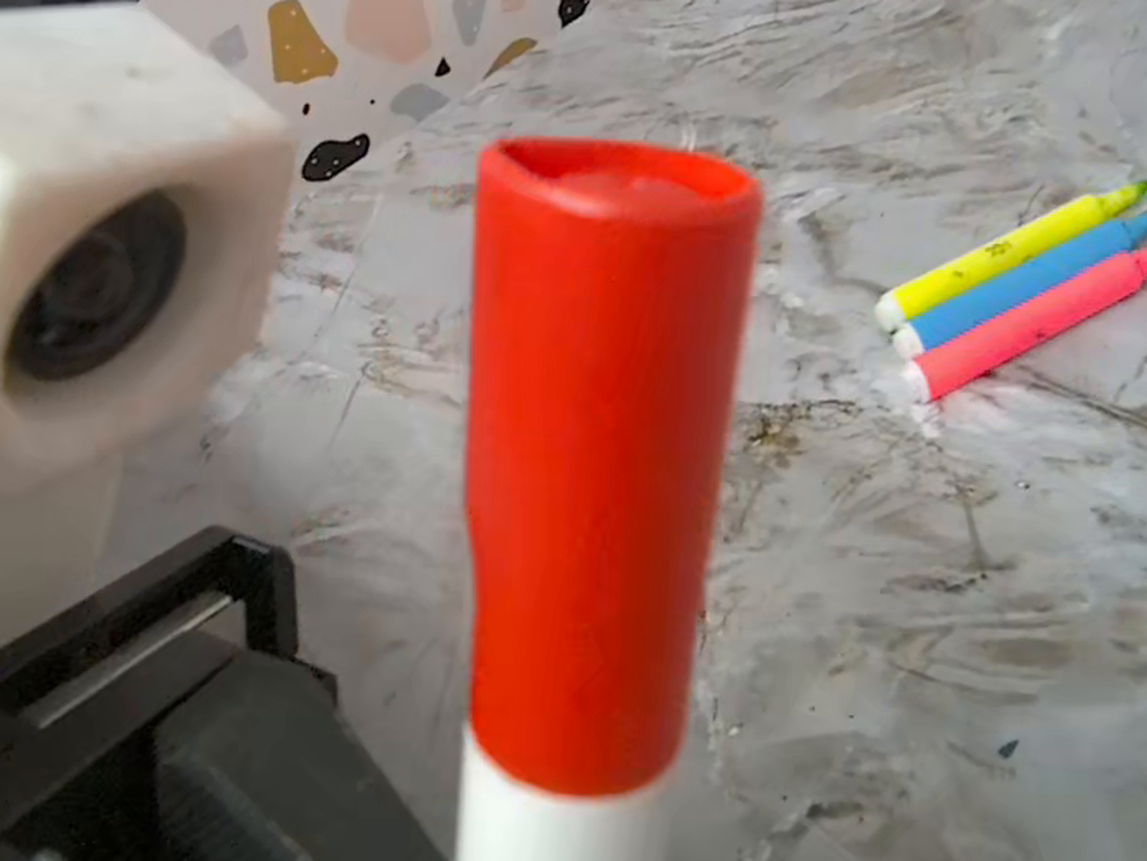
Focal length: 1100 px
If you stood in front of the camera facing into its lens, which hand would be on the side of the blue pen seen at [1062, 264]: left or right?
left
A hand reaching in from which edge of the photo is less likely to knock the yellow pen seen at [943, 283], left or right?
left
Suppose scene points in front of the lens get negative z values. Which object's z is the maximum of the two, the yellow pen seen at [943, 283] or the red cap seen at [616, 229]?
the red cap
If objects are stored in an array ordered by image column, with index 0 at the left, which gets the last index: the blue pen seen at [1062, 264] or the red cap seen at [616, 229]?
the blue pen
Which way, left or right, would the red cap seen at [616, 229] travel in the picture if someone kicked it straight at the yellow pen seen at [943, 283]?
right
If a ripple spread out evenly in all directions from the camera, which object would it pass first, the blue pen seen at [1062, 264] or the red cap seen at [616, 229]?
the red cap
